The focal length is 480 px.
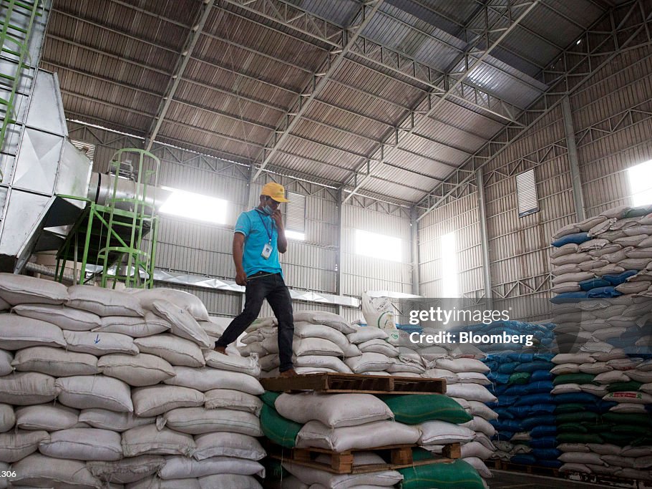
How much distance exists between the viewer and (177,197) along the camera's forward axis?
16.6 meters

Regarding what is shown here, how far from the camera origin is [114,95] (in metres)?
15.0

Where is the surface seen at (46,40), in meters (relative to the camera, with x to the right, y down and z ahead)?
(-7.58, -5.54, 12.97)

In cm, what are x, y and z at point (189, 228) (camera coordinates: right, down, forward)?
(-469, -54, 1640)

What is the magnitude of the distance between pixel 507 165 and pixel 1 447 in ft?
59.8

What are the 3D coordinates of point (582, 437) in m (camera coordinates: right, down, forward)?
(3.42, 2.56, 6.34)

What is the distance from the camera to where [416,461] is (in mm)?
3854

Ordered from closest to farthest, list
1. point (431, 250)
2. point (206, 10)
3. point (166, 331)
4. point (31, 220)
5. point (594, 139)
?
point (166, 331) < point (31, 220) < point (206, 10) < point (594, 139) < point (431, 250)

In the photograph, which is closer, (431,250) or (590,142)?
(590,142)

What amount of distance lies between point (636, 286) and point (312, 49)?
11220 millimetres

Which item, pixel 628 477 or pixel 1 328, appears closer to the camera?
pixel 1 328

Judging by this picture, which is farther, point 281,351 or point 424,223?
point 424,223

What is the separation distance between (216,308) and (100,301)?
502 inches

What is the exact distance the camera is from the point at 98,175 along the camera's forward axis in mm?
8267

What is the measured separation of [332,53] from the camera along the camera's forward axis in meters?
14.2

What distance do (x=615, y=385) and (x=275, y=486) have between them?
15.4 ft

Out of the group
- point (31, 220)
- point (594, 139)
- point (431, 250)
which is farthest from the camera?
point (431, 250)

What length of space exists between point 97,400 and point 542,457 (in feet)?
19.7

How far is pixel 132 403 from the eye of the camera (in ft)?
11.7

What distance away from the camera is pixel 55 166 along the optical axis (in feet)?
19.3

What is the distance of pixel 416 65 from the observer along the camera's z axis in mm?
15321

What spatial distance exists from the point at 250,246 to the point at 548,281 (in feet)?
46.2

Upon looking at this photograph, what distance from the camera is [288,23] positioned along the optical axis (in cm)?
1280
